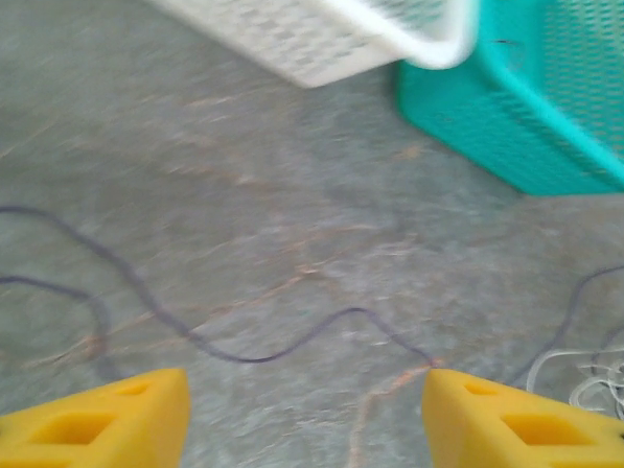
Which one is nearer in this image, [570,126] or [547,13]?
[570,126]

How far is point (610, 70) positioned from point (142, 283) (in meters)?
0.481

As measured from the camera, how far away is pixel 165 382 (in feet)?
0.267

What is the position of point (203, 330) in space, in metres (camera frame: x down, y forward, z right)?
(0.052, 0.218, -0.058)

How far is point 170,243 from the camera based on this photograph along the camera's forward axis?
219mm

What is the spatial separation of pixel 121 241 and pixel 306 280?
0.364ft

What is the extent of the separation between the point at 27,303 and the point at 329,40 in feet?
0.651

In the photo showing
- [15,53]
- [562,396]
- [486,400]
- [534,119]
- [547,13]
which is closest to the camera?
[486,400]

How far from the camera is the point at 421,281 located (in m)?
0.316

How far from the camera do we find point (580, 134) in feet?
0.914

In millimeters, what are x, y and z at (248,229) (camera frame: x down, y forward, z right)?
(-3, 246, -38)

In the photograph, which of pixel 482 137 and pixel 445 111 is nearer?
pixel 445 111

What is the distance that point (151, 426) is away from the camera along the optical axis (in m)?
0.073

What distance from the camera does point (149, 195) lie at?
0.715 ft

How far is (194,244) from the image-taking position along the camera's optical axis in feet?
0.742

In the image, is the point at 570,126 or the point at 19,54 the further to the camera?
the point at 570,126

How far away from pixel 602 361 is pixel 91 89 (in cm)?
52.0

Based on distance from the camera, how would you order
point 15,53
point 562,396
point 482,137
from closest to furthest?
point 15,53 → point 482,137 → point 562,396

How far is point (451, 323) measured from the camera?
0.323 meters

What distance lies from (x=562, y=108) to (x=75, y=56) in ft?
1.493

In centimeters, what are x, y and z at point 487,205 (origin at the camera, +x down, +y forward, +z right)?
(-2.7, 38.4, 16.2)

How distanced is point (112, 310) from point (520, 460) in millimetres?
187

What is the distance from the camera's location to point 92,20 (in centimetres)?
22.2
